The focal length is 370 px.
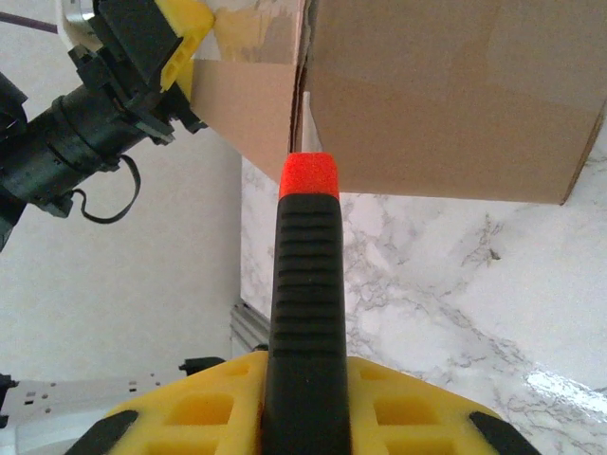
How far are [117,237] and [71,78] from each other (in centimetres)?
30.8

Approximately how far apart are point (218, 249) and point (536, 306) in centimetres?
68.6

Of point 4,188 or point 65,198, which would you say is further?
point 65,198

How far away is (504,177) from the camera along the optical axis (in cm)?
17.4

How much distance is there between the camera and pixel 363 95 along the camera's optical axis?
0.13m

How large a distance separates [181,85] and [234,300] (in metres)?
0.60

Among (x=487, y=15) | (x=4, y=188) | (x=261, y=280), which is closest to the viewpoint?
(x=487, y=15)

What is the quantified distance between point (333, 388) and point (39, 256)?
0.78m

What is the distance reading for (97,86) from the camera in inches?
10.19

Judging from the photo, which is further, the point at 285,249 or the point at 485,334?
the point at 485,334

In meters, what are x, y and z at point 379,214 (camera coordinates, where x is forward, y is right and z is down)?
(0.352, 0.072, -0.015)

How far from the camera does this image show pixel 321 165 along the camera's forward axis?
0.266 ft

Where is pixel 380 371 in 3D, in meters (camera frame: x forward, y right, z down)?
(0.079, 0.016, 0.030)

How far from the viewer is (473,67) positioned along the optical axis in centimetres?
14.3

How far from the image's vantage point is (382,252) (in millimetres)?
348

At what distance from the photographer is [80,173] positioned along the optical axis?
29.6 centimetres

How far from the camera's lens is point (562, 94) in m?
0.17

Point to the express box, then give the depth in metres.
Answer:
[455,95], 0.144 metres
